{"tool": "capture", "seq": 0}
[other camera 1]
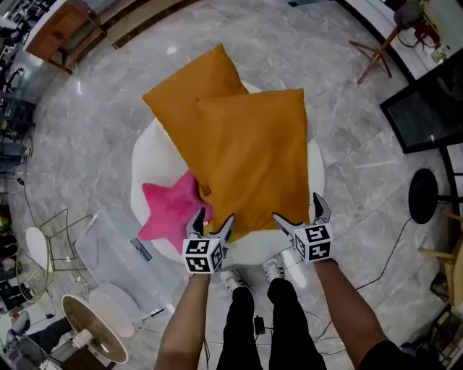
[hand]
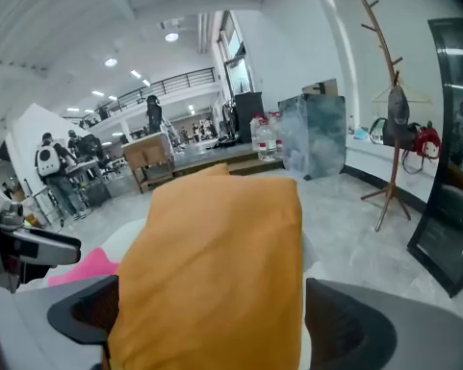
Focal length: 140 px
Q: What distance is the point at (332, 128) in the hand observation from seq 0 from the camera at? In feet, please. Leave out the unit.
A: 4.3
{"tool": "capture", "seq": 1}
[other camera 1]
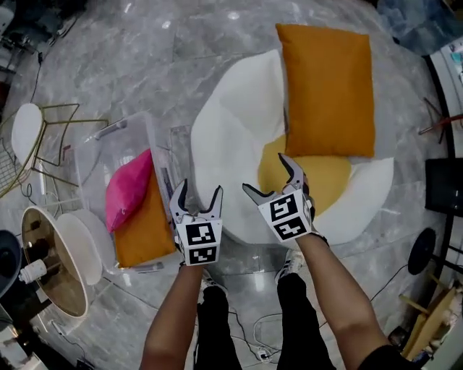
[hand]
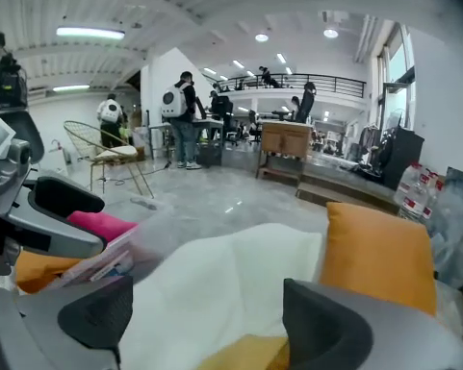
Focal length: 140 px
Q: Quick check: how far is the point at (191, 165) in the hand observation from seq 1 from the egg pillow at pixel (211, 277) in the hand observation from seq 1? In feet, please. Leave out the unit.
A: 7.9
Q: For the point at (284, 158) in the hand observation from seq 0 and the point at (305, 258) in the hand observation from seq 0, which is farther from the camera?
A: point at (284, 158) in the hand observation from seq 0
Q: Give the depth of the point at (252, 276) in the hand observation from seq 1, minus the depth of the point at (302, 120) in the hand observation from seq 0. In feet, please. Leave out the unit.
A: -3.2
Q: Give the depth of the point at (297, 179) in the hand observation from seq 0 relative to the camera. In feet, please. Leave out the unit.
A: 4.9
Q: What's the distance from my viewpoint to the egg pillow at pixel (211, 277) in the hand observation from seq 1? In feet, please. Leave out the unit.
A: 1.0
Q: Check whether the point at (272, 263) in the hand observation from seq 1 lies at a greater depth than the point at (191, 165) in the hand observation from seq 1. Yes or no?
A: No
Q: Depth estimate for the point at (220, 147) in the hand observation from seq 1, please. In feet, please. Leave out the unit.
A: 9.0
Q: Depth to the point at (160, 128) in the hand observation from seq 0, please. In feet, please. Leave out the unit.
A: 7.7
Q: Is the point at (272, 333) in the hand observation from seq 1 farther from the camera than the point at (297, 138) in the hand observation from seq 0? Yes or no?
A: No
